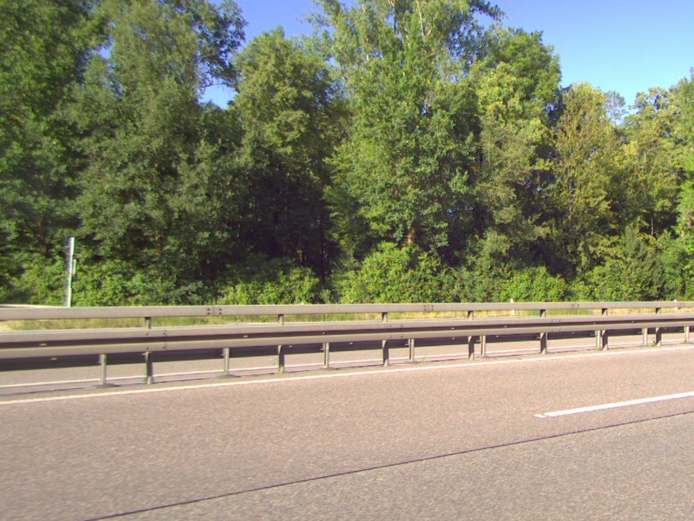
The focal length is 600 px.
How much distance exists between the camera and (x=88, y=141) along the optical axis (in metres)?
30.8

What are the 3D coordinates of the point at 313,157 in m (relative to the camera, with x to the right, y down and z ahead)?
(-2.41, -7.51, 46.89)

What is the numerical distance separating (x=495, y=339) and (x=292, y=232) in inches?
1176

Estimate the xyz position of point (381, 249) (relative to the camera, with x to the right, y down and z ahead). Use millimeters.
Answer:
(2109, -615, 35478)

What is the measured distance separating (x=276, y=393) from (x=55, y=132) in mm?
29376

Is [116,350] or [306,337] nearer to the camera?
[116,350]

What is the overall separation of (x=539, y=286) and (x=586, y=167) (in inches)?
454

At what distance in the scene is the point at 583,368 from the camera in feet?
30.4

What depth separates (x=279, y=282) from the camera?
34662mm

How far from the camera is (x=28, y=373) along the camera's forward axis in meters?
12.2

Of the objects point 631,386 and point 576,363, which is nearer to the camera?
point 631,386

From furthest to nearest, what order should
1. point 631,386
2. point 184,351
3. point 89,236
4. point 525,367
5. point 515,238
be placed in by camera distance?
point 515,238
point 89,236
point 184,351
point 525,367
point 631,386

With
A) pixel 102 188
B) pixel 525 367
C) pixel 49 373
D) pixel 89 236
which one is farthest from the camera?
pixel 89 236

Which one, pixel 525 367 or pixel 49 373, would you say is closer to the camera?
pixel 525 367

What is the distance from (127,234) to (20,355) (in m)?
28.5

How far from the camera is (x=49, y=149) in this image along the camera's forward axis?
31776 mm

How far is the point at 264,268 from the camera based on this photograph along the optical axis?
34.9 metres

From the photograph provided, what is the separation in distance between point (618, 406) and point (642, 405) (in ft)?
1.08

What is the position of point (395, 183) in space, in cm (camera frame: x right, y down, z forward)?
(303, -454, 3668)

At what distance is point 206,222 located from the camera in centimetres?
3250

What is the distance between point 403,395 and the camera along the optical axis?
7416 mm

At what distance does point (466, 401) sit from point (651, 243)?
4728 cm

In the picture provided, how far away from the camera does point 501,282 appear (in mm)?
36989
